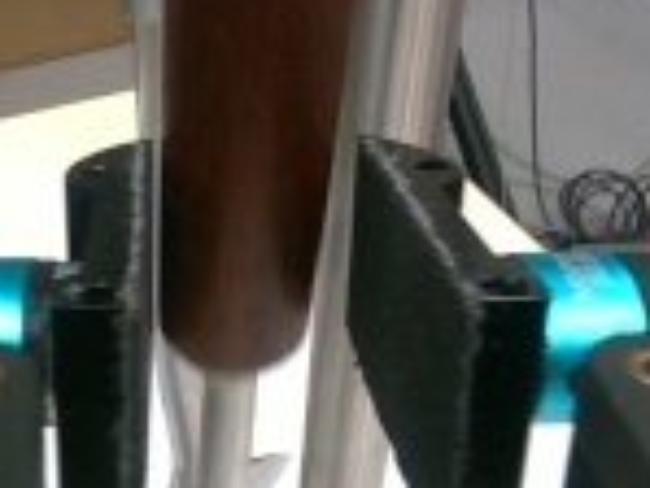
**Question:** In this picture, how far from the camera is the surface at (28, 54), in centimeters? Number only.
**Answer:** 186.9

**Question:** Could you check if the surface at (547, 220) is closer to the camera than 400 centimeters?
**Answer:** yes

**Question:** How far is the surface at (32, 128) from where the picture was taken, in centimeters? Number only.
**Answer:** 64.9

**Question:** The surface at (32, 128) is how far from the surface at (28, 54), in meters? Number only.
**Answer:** 1.322

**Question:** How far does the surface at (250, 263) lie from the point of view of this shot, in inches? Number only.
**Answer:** 3.9

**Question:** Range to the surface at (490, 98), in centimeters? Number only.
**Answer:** 200.8

